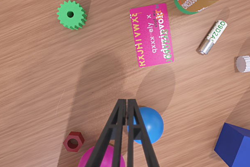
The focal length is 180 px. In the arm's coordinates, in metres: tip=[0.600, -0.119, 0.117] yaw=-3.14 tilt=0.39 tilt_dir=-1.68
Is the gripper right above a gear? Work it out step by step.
Gear: at (68, 13)
Where the gripper would land: (126, 75)
Error right in the picture ≈ -0.079 m
Error up in the picture ≈ 0.086 m
Picture right, in the arm's axes = (cos(yaw), sin(yaw)) = (cos(-3.14), sin(-3.14)) = (-1.000, -0.002)
Picture up, in the arm's axes = (-sin(yaw), cos(yaw)) = (0.002, -1.000)
Move = error right * picture right + error up * picture up = -0.079 * (-1.000, -0.002) + 0.086 * (0.002, -1.000) = (0.079, -0.086) m
Target = tip + move = (0.600, -0.119) + (0.079, -0.086) = (0.679, -0.205) m
Length of the move = sqrt(0.079^2 + (-0.086)^2) = 0.117 m
Lined up (within 0.02 m)? 0.117 >= 0.02, so no
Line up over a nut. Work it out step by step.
Nut: at (72, 146)
Where the gripper would land: (126, 75)
Error right in the picture ≈ -0.084 m
Error up in the picture ≈ -0.108 m
Picture right, in the arm's axes = (cos(yaw), sin(yaw)) = (cos(-3.14), sin(-3.14)) = (-1.000, -0.002)
Picture up, in the arm's axes = (-sin(yaw), cos(yaw)) = (0.002, -1.000)
Move = error right * picture right + error up * picture up = -0.084 * (-1.000, -0.002) + (-0.108) * (0.002, -1.000) = (0.084, 0.108) m
Target = tip + move = (0.600, -0.119) + (0.084, 0.108) = (0.684, -0.011) m
Length of the move = sqrt(0.084^2 + 0.108^2) = 0.137 m
Lined up before moving (within 0.02 m)? 0.137 >= 0.02, so no
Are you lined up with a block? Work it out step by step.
Block: at (244, 150)
Where the gripper would land: (126, 75)
Error right in the picture ≈ 0.157 m
Error up in the picture ≈ -0.094 m
Picture right, in the arm's axes = (cos(yaw), sin(yaw)) = (cos(-3.14), sin(-3.14)) = (-1.000, -0.002)
Picture up, in the arm's axes = (-sin(yaw), cos(yaw)) = (0.002, -1.000)
Move = error right * picture right + error up * picture up = 0.157 * (-1.000, -0.002) + (-0.094) * (0.002, -1.000) = (-0.157, 0.094) m
Target = tip + move = (0.600, -0.119) + (-0.157, 0.094) = (0.443, -0.025) m
Length of the move = sqrt((-0.157)^2 + 0.094^2) = 0.183 m
Lined up (within 0.02 m)? 0.183 >= 0.02, so no
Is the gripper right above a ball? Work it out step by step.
Ball: at (151, 123)
Where the gripper would land: (126, 75)
Error right in the picture ≈ 0.032 m
Error up in the picture ≈ -0.057 m
Picture right, in the arm's axes = (cos(yaw), sin(yaw)) = (cos(-3.14), sin(-3.14)) = (-1.000, -0.002)
Picture up, in the arm's axes = (-sin(yaw), cos(yaw)) = (0.002, -1.000)
Move = error right * picture right + error up * picture up = 0.032 * (-1.000, -0.002) + (-0.057) * (0.002, -1.000) = (-0.032, 0.057) m
Target = tip + move = (0.600, -0.119) + (-0.032, 0.057) = (0.568, -0.062) m
Length of the move = sqrt((-0.032)^2 + 0.057^2) = 0.065 m
Lined up (within 0.02 m)? 0.065 >= 0.02, so no
